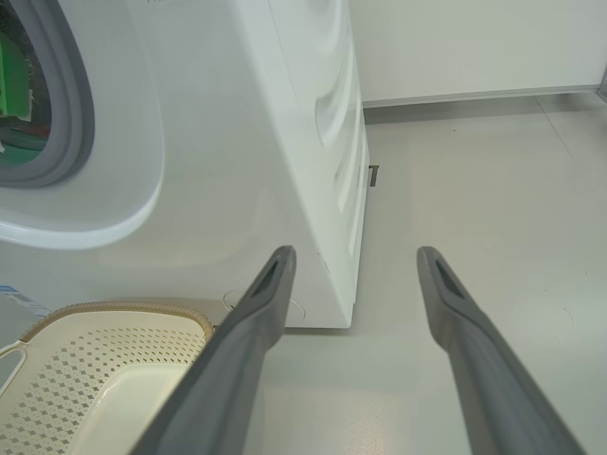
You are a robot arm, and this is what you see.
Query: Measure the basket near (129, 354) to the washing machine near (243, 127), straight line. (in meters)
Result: About 0.415m
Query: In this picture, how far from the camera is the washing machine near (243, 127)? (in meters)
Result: About 0.238m
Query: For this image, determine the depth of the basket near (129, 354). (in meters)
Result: About 0.480m
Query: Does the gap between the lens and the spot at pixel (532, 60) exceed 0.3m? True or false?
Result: True
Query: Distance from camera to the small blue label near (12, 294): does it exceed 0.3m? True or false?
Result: True
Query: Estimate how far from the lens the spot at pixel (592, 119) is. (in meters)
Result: About 0.674m
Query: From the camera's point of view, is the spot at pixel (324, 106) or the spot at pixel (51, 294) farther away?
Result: The spot at pixel (51, 294)
